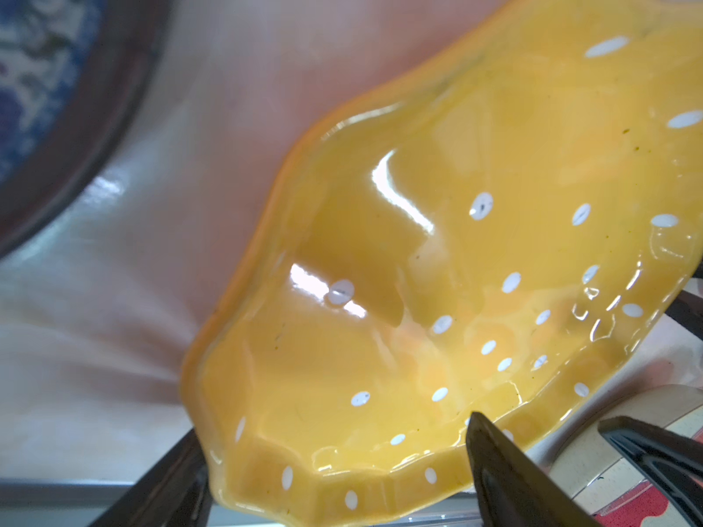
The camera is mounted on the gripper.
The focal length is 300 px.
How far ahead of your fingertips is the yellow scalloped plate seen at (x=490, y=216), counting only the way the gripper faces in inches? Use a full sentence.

The yellow scalloped plate lies ahead of the gripper tips, along the gripper axis, by 0.9 in.

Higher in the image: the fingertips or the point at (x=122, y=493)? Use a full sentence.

The fingertips are higher in the image.

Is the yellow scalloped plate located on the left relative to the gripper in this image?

No

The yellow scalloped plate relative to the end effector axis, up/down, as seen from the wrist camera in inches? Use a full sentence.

In tool coordinates, the vertical delta from the gripper's pointing axis to the yellow scalloped plate is 2.3 in up.

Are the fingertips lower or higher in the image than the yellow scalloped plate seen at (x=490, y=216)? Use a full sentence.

The fingertips are lower in the image.

